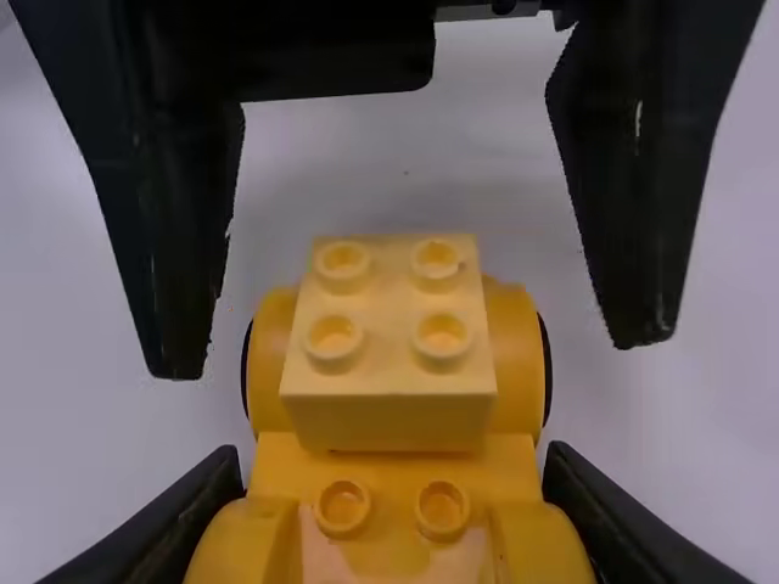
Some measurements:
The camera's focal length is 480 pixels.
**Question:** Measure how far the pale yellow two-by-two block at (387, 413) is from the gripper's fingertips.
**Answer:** 1.2 in

